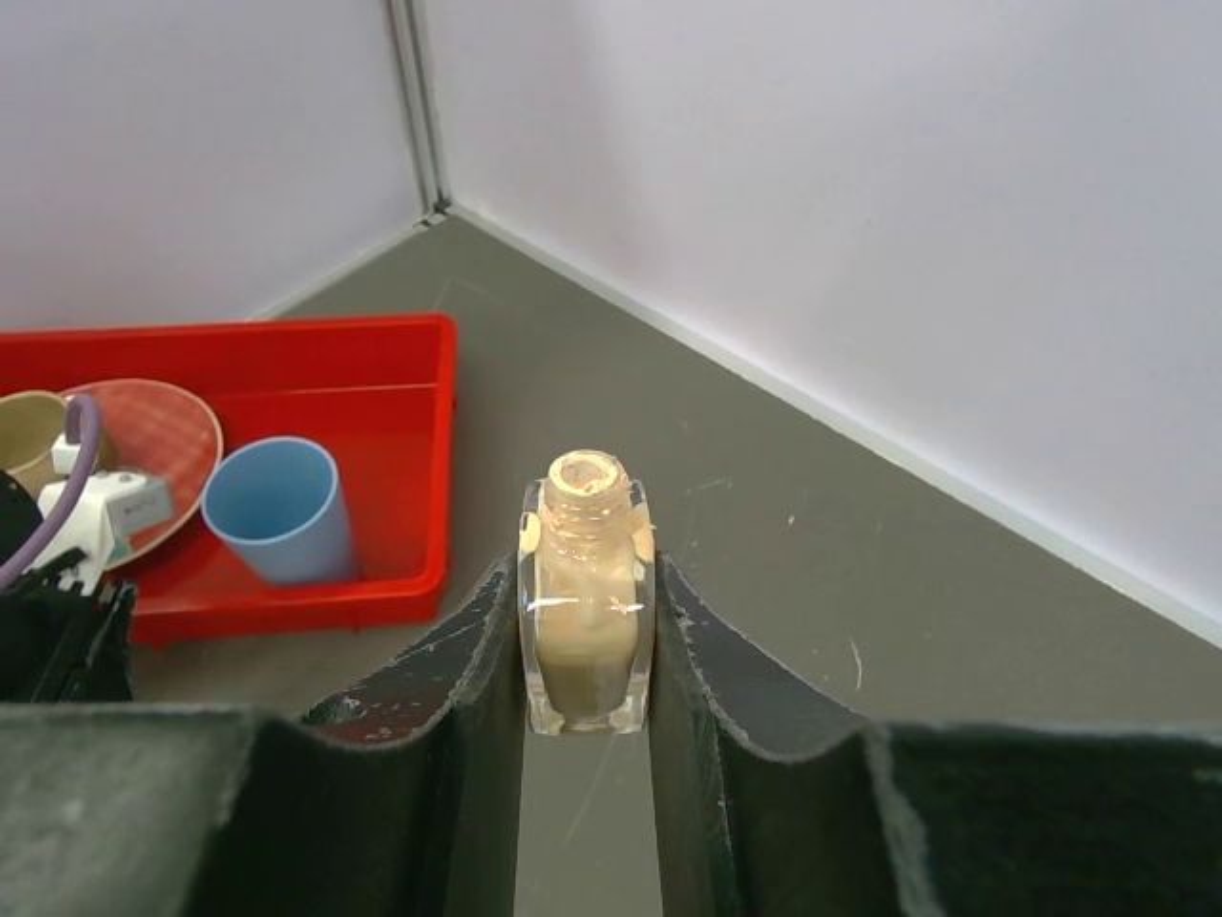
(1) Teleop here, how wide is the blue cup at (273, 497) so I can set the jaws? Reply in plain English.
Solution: The blue cup at (273, 497) is roughly 85mm across.
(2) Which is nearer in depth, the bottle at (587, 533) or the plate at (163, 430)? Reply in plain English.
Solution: Between the bottle at (587, 533) and the plate at (163, 430), the lens is nearest to the bottle.
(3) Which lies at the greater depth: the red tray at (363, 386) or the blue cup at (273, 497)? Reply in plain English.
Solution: In this photo, of the red tray at (363, 386) and the blue cup at (273, 497), the more distant one is the red tray.
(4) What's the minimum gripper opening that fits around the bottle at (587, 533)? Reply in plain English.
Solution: The bottle at (587, 533) is approximately 20mm in width.
